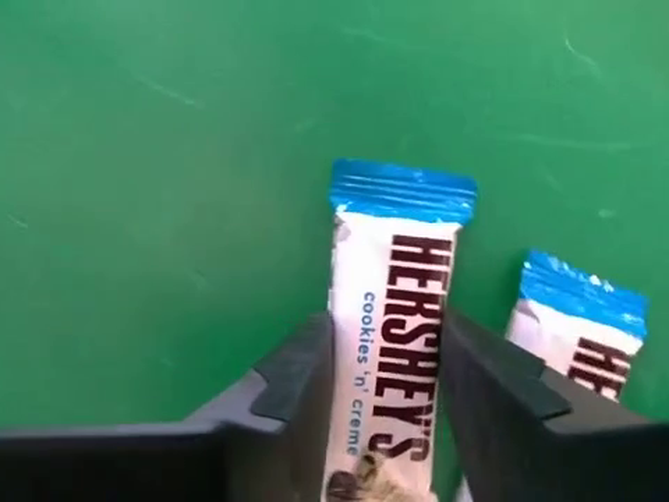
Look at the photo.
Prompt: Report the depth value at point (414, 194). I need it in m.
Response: 0.10m

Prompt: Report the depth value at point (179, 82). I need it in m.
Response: 0.11m

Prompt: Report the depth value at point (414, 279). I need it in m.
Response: 0.10m

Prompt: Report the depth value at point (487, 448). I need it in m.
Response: 0.07m

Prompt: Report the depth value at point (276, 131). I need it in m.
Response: 0.11m

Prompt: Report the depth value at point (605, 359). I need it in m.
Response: 0.10m

